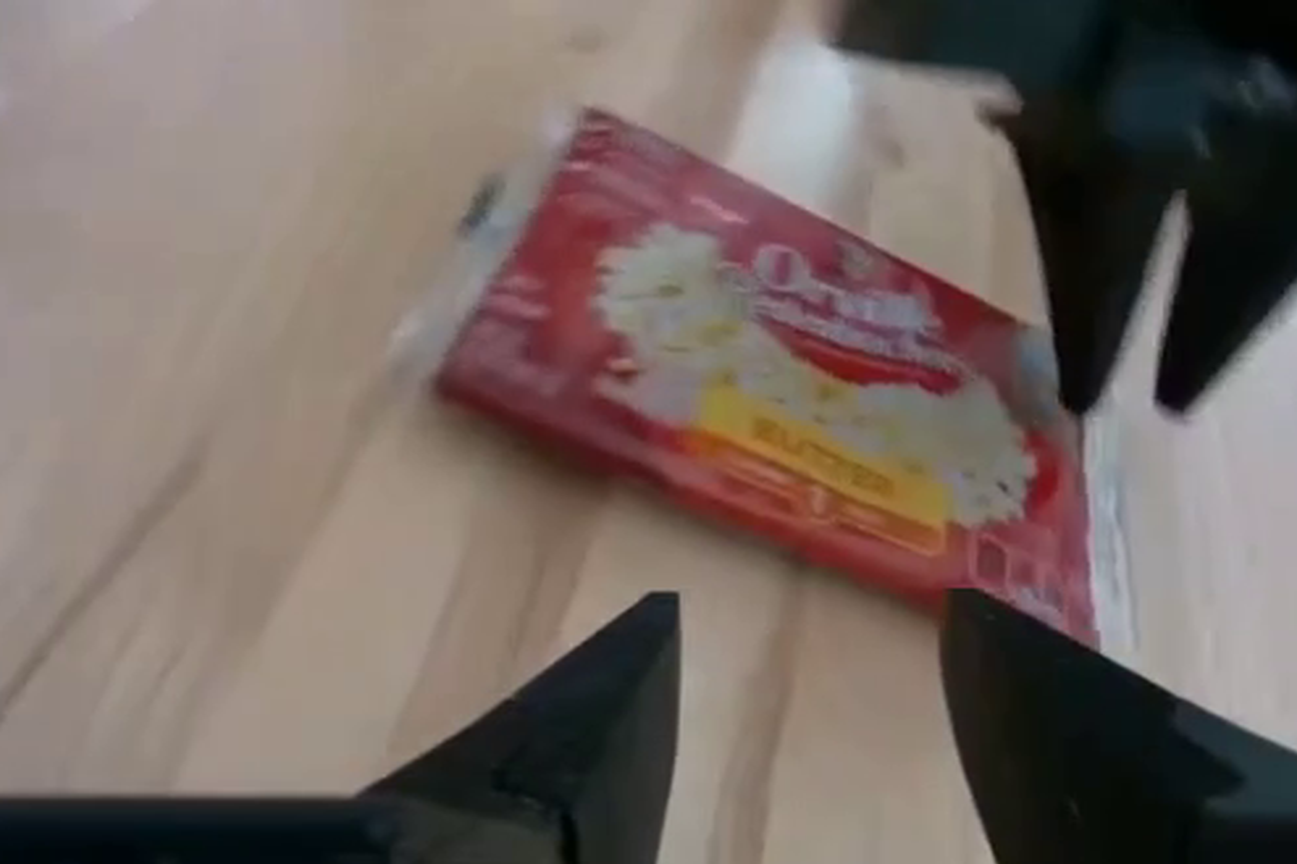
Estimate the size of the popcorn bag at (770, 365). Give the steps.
Actual size ≈ 16.7 cm
Opposite edges: (470, 230), (1085, 507)
Size in the image = √((1085 − 470)² + (507 − 230)²) = 675 px
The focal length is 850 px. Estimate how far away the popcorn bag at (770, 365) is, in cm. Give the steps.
Depth = focal length × actual size / size in the image = 850 × 16.7 / 675 = 21.0 cm
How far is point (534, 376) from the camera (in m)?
0.172
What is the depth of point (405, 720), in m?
0.143
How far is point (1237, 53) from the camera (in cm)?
17.3
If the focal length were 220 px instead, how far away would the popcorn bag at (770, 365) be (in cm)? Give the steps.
Depth = focal length × actual size / size in the image = 220 × 16.7 / 675 = 5.4 cm
